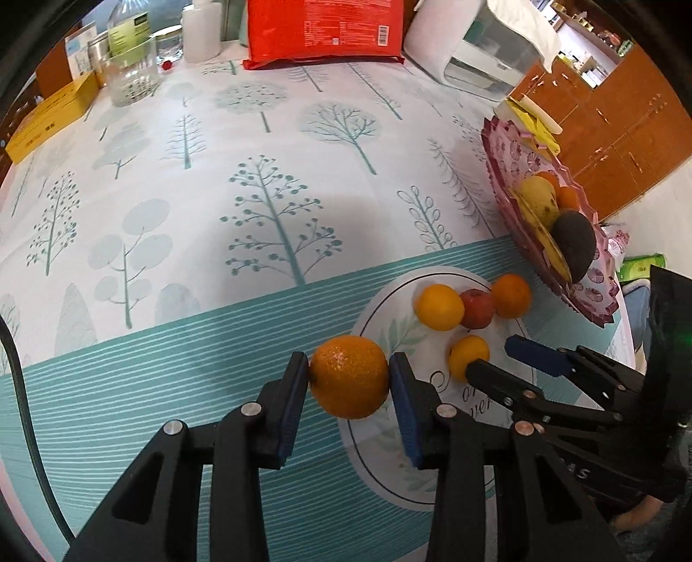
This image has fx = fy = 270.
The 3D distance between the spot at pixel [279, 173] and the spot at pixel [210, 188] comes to 0.060 meters.
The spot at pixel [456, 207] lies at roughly 0.247 meters from the camera.
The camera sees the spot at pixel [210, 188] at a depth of 0.184 meters.
